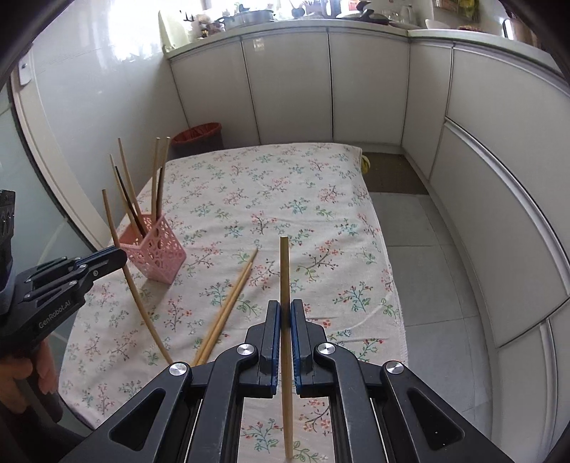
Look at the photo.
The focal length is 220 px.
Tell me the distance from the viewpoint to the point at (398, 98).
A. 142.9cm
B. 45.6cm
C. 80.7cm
C.
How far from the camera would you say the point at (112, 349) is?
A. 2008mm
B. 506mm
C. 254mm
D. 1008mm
C.
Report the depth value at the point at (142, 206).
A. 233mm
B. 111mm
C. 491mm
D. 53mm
C.
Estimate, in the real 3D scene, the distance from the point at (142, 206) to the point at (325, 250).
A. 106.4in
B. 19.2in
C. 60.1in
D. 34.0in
B.
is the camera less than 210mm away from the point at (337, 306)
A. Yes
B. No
B.
